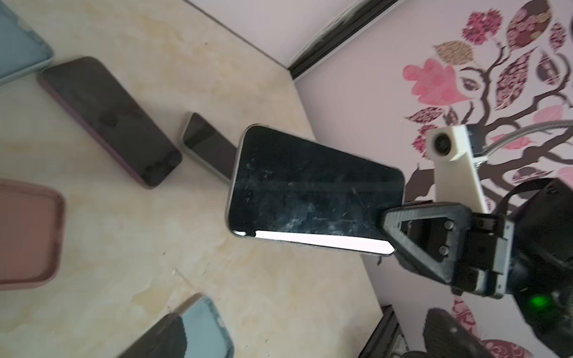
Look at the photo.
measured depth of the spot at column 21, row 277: 21.9 cm
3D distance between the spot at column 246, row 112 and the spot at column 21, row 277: 40.8 cm
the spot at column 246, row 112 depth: 56.0 cm
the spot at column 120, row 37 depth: 38.4 cm
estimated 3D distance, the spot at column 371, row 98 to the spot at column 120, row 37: 62.4 cm
